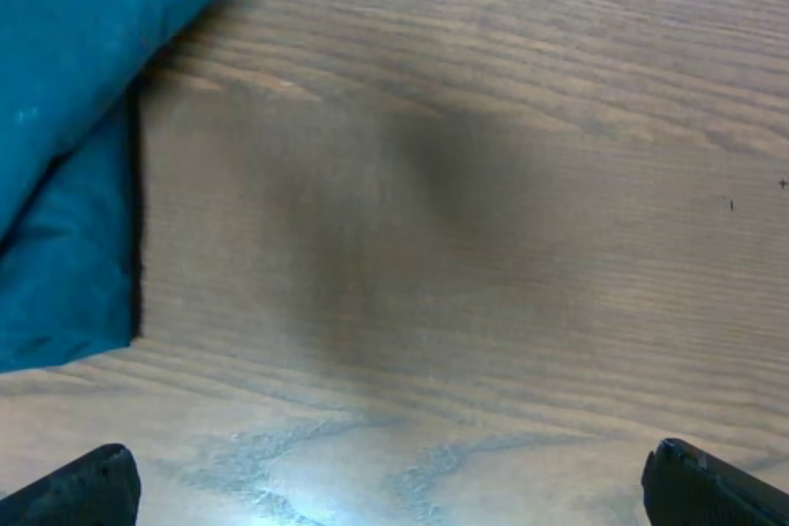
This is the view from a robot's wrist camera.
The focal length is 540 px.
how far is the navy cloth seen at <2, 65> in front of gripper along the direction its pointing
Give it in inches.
7.0 inches from the fingertips.

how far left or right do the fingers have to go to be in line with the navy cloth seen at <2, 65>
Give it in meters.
Best guess: 0.169 meters left.

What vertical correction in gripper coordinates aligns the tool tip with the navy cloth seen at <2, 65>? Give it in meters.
You'd move 0.055 meters up.

